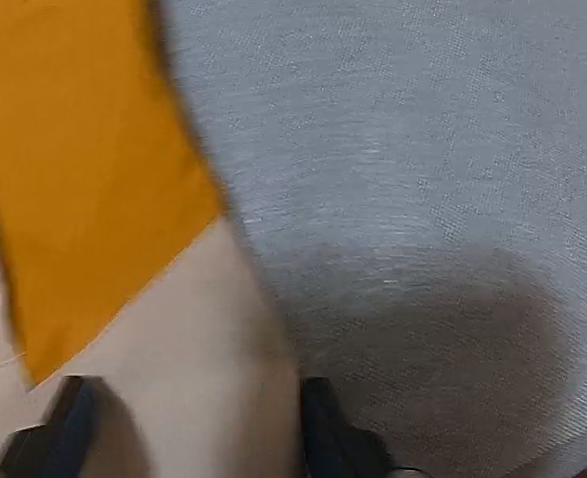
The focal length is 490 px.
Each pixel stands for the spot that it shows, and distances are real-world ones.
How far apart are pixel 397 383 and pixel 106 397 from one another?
0.074 metres

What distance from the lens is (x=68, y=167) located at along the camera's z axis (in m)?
0.117

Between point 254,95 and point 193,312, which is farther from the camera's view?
point 254,95

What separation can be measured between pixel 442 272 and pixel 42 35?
0.135 meters

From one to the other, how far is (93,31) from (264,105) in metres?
0.055

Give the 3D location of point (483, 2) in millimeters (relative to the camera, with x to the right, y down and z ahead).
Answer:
(69, -80, 145)

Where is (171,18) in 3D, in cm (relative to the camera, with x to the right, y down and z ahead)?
(-3.6, -7.0, 14.0)

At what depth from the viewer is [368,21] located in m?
0.141

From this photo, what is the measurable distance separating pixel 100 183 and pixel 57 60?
43 mm

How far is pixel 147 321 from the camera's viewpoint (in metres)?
0.110

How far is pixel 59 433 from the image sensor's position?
8.2 cm

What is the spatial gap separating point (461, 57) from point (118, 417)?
141 mm

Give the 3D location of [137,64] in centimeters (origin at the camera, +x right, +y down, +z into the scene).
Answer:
(-4.1, -4.8, 12.2)

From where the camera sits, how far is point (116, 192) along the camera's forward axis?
4.56 inches

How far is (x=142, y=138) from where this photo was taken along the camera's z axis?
119 mm

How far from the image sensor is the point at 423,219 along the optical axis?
5.12 inches

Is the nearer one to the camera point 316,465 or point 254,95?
point 316,465

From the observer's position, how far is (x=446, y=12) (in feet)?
0.470

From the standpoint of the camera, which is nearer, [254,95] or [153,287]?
[153,287]

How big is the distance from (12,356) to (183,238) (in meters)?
0.055

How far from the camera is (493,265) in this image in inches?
5.05
